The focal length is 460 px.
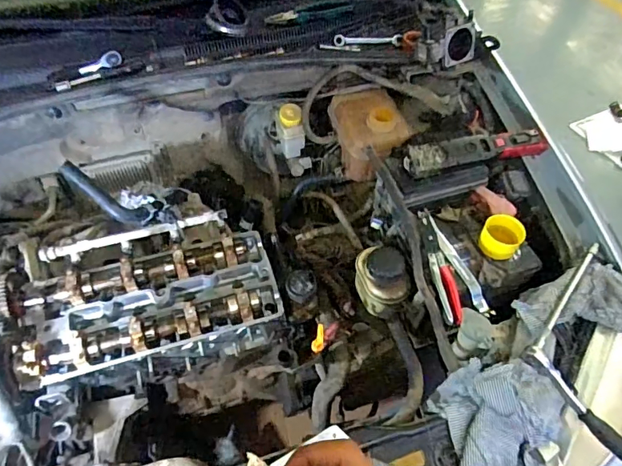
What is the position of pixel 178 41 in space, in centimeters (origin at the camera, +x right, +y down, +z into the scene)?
(-26.8, -38.7, 93.3)

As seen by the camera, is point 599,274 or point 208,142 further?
point 208,142

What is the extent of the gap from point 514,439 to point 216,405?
662 mm

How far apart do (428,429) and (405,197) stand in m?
0.417

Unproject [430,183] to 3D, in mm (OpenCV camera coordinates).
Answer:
(234, -97, 908)

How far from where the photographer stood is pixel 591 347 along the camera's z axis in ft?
2.452

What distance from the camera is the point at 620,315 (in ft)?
2.443

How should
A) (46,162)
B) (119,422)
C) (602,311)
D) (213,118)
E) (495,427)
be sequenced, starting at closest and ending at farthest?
(495,427), (602,311), (119,422), (46,162), (213,118)

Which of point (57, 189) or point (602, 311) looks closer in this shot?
point (602, 311)

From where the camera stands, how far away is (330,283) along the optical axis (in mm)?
1003

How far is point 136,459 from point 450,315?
64.3cm

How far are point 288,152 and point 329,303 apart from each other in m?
0.351

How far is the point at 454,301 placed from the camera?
2.546ft

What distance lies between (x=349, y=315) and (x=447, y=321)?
0.273m

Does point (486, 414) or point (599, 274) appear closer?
point (486, 414)

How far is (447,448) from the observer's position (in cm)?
67.4

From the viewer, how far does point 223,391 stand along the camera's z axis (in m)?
1.063

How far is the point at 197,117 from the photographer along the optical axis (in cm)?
107.1

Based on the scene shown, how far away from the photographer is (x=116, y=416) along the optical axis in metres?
0.879

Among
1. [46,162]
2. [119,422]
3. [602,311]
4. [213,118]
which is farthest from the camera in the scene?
[213,118]

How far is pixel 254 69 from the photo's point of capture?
96.3cm

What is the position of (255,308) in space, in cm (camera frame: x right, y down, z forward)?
(-10.1, 13.7, 83.5)

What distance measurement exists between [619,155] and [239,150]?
6.226ft
